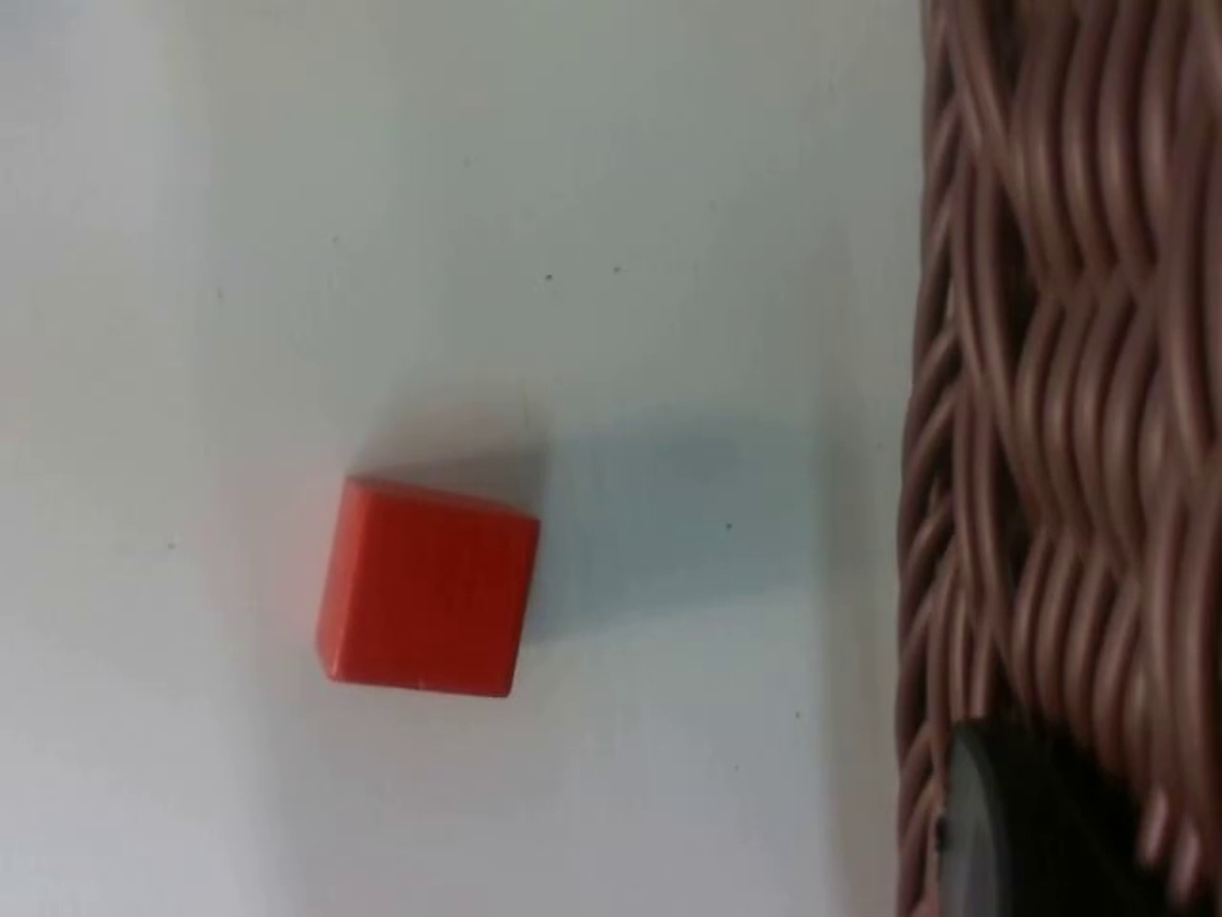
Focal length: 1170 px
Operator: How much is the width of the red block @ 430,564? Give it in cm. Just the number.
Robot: 3.2
